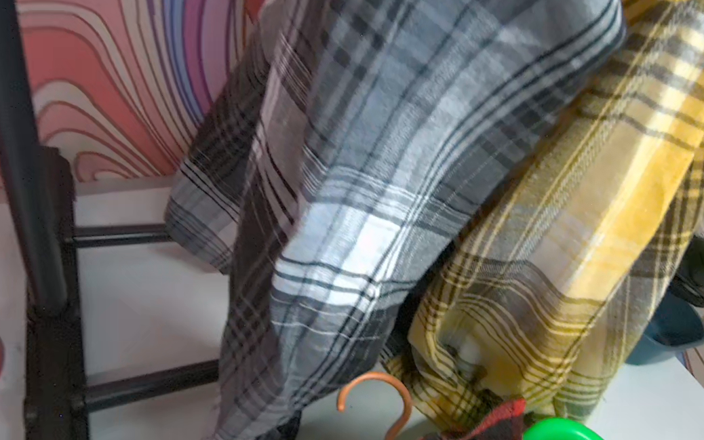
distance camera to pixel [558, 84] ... 16 cm.
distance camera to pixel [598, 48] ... 14 cm.
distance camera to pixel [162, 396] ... 41 cm.
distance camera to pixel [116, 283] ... 47 cm.
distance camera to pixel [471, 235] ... 28 cm.
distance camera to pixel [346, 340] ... 22 cm.
